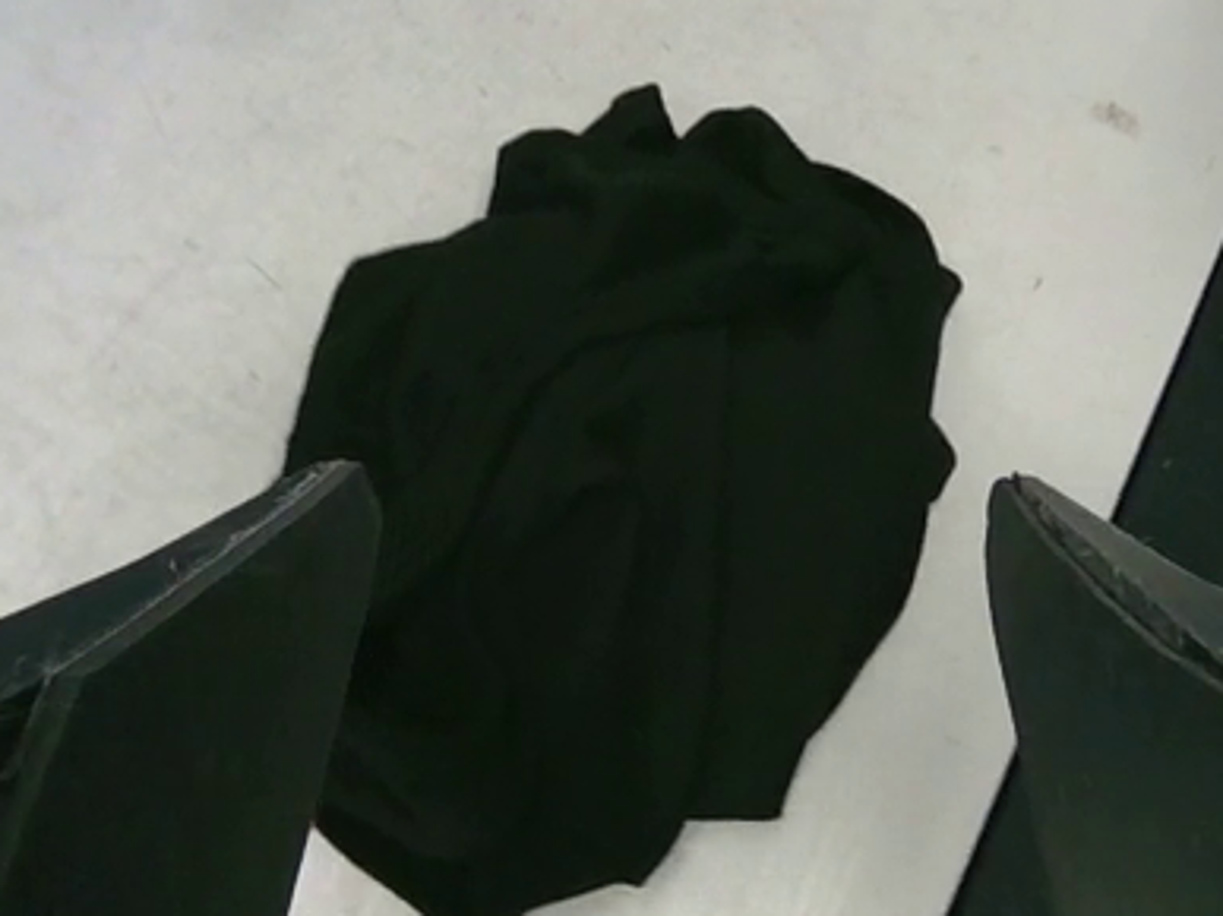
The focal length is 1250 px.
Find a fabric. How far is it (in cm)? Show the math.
Location: (630, 405)
Edge pixels: (367, 870), (798, 149)
Size in the image = √((798 − 367)² + (870 − 149)²) = 840 px
True size ≈ 26.0 cm
Distance = focal length × true size ÷ size in the image = 1250 × 26.0 ÷ 840 = 38.7 cm
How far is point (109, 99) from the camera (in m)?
0.434
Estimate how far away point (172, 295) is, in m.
0.408
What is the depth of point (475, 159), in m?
0.444
